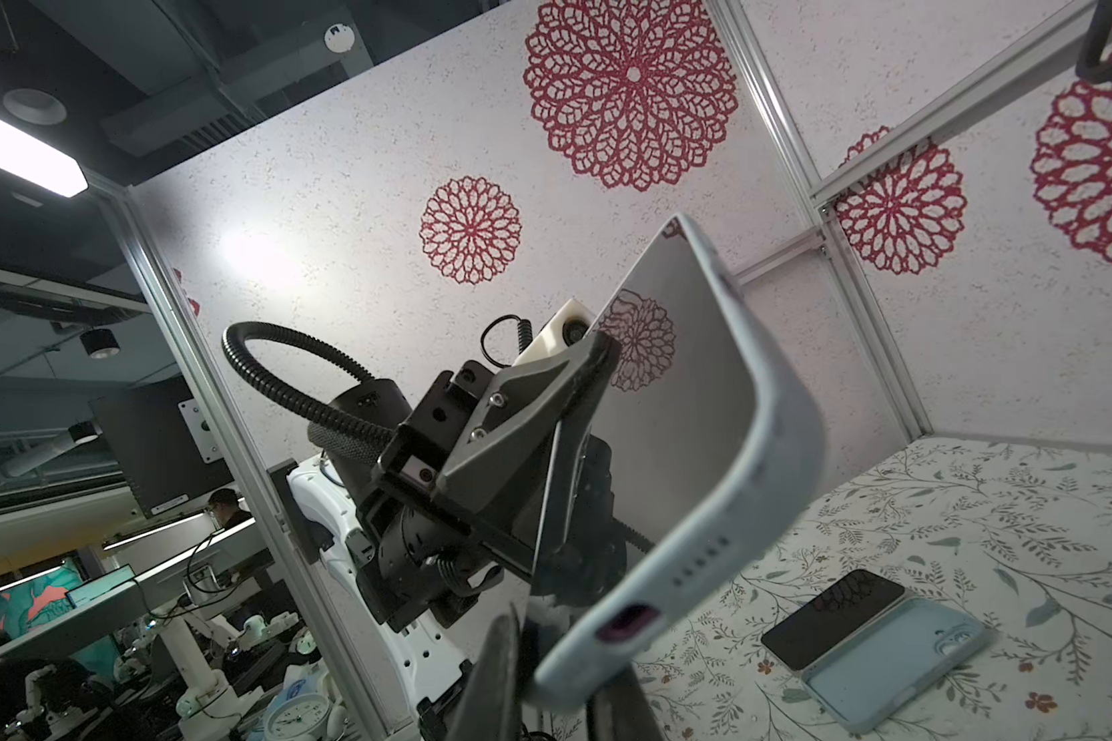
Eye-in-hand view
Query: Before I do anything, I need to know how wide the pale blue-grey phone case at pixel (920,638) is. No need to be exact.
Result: roughly 8 centimetres
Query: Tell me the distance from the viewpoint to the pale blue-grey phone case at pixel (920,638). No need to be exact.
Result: roughly 41 centimetres
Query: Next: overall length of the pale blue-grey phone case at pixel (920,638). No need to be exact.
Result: roughly 15 centimetres
